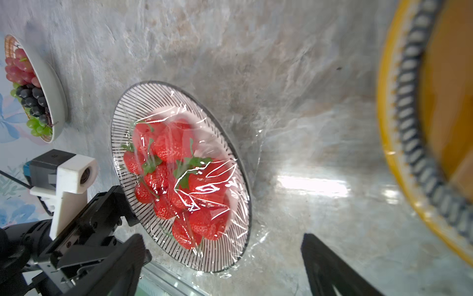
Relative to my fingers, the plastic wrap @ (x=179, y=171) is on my left.
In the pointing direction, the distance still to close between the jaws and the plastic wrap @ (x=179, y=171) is 7.7 cm.
